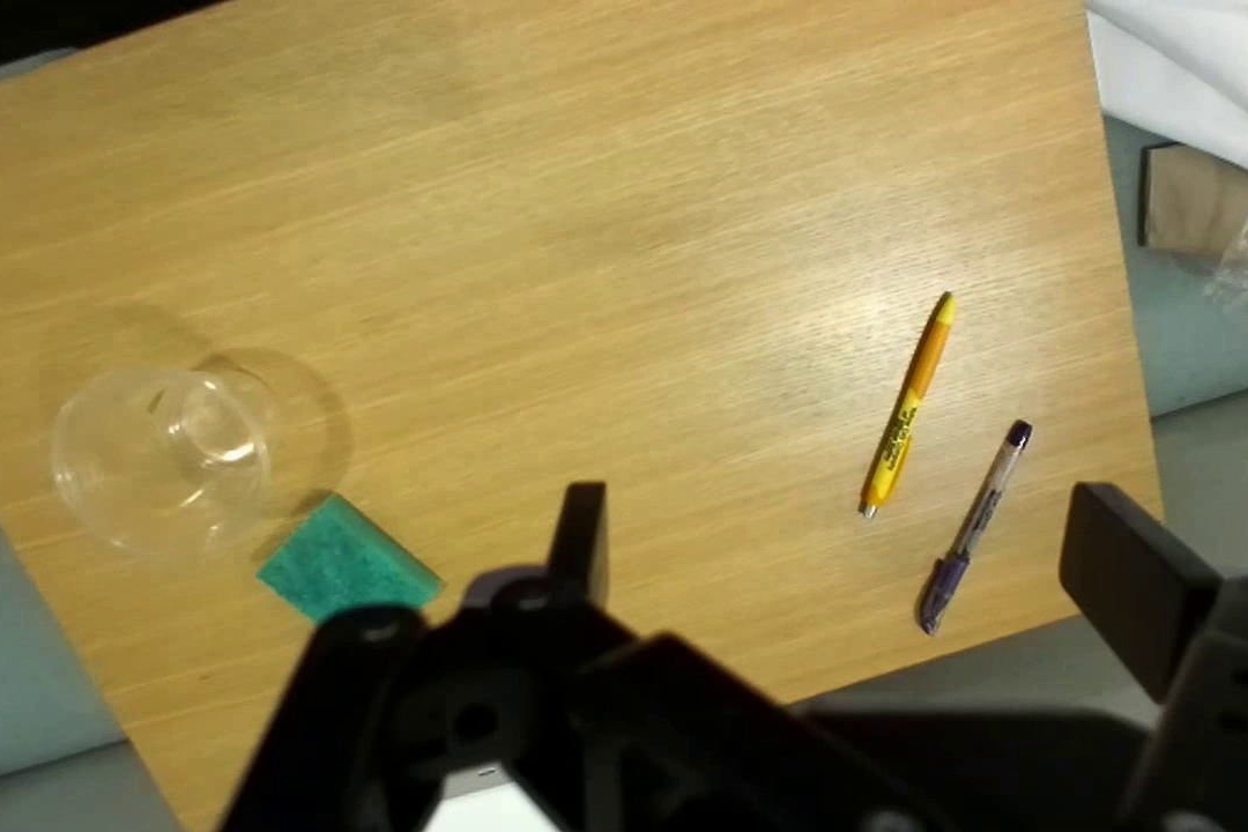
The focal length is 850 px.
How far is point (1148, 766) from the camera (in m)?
0.076
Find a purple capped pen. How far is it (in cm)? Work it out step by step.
Location: (974, 525)
Edges: (920, 628), (1024, 422)
Size in the image = √((1024 − 920)² + (628 − 422)²) = 231 px
Actual size ≈ 14.2 cm
Depth = focal length × actual size ÷ size in the image = 850 × 14.2 ÷ 231 = 52.3 cm
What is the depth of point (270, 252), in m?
0.441
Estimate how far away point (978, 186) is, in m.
0.458
